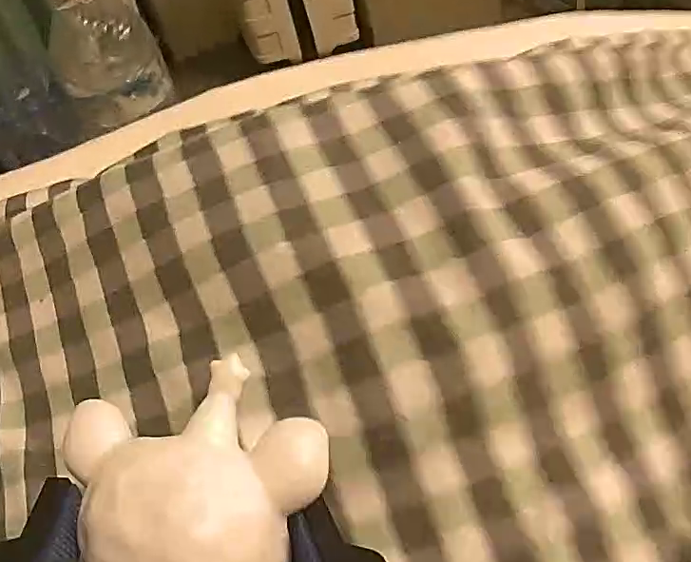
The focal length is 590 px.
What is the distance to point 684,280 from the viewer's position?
0.143 metres

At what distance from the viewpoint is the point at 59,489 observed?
94mm

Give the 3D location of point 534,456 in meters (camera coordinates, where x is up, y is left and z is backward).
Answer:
(-0.039, -0.046, -0.129)

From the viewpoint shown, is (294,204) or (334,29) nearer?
(294,204)

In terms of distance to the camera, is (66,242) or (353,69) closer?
(66,242)

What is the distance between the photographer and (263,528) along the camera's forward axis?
9.3cm

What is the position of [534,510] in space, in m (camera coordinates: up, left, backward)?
(-0.050, -0.046, -0.123)

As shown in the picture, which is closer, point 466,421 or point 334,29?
point 466,421

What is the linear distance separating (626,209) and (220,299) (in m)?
0.117

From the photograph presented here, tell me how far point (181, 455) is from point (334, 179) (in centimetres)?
9.0

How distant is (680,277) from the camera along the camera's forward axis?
14.4cm

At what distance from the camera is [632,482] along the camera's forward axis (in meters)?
0.124

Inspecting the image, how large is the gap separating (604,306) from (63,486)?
0.132 metres

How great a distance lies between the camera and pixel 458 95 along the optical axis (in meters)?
0.173

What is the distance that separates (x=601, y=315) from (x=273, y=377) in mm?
86

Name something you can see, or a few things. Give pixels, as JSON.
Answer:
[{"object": "water jug", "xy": [103, 49]}]

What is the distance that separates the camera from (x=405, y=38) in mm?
1483

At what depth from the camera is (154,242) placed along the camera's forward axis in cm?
16.2
